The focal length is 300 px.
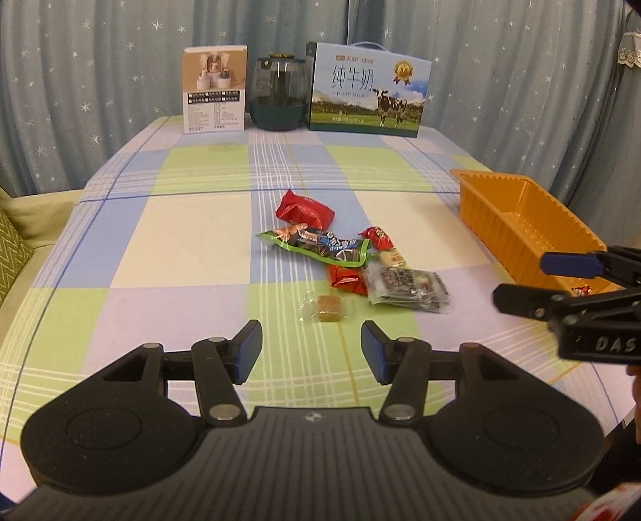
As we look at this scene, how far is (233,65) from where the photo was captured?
0.497 meters

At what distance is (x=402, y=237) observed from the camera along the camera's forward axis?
1.174ft

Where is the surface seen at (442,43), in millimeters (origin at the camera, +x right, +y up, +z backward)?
(388, 627, -668)

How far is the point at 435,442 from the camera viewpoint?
0.157 ft

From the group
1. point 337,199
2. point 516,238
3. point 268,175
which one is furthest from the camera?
point 268,175

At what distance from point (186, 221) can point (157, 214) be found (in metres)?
0.048

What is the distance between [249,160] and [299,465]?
0.482 metres

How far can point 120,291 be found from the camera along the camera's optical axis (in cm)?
24.7

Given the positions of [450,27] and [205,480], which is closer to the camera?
[205,480]

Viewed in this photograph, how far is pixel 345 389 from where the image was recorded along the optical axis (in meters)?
0.206

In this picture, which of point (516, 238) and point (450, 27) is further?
point (450, 27)

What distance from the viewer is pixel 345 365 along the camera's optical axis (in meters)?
0.222

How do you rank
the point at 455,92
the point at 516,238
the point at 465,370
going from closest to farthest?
the point at 465,370 < the point at 516,238 < the point at 455,92

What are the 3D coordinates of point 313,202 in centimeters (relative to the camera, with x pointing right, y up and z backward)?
(0.1, 5.8, -33.9)

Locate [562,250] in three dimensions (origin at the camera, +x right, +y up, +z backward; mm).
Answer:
(406, 4, -360)

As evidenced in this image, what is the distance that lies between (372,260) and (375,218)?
0.318 feet

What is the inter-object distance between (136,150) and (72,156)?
21.51 inches

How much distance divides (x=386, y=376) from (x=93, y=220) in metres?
0.402

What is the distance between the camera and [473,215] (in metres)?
0.368

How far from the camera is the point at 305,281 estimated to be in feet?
0.938

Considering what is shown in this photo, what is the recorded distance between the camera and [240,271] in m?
0.288

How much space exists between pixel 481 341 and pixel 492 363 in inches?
8.03

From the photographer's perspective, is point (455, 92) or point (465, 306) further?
point (455, 92)
